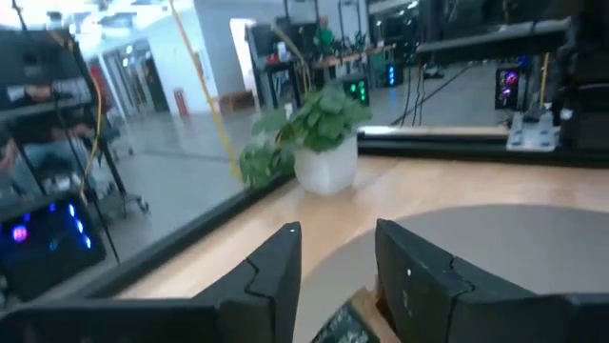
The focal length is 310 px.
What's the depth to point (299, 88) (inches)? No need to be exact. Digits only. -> 177
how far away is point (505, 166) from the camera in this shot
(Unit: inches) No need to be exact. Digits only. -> 16
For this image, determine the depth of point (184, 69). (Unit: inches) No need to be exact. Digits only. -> 193
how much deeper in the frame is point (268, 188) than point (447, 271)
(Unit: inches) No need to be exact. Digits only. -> 15
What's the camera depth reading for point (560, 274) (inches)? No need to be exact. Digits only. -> 9
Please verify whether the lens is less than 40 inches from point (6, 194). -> no
